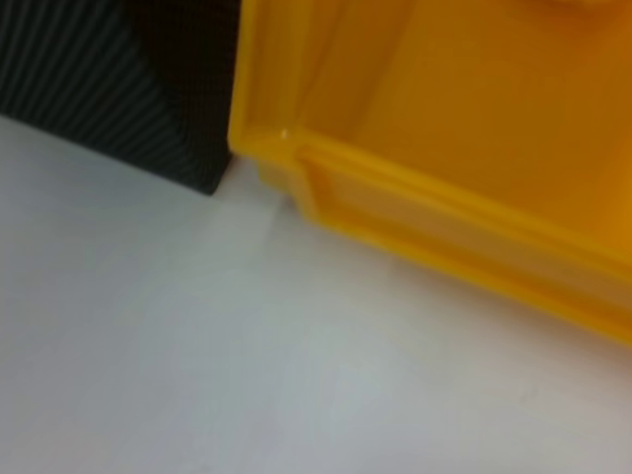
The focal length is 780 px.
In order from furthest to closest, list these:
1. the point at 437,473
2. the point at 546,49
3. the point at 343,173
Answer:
the point at 546,49
the point at 437,473
the point at 343,173

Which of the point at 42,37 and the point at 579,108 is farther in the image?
the point at 579,108

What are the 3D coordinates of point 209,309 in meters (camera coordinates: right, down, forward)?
(-0.028, 0.019, 0.213)

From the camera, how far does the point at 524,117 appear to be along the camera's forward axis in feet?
0.74

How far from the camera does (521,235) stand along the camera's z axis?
15.7 cm

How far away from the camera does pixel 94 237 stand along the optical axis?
220 millimetres

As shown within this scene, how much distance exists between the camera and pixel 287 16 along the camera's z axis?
14.1cm

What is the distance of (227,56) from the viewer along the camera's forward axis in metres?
0.19

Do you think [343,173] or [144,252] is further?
[144,252]

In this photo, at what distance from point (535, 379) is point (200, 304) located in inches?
3.58

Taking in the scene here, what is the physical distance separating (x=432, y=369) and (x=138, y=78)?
0.10 m

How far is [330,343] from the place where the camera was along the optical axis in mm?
209

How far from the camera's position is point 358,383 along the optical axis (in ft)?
0.68

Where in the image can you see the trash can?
(449, 185)

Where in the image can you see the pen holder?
(86, 39)

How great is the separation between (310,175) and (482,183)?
0.07 m

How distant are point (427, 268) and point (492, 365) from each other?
0.102 ft

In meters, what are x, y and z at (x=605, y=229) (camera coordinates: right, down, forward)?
(0.080, -0.002, 0.216)

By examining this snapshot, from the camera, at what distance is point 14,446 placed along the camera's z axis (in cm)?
20.3
